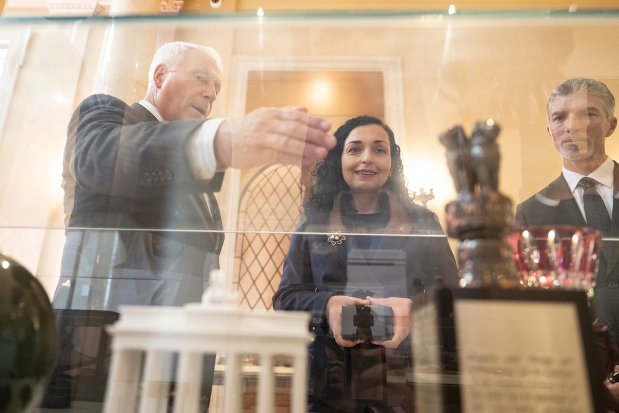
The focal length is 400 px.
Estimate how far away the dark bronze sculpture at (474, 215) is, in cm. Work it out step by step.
Edge pixels: (477, 122), (492, 286)
Real size ~ 13.0 cm
Size in the image = sqrt((492 - 477)**2 + (286 - 122)**2) = 165 px
Distance = focal length * real size / size in the image = 400 * 13.0 / 165 = 31.5 cm
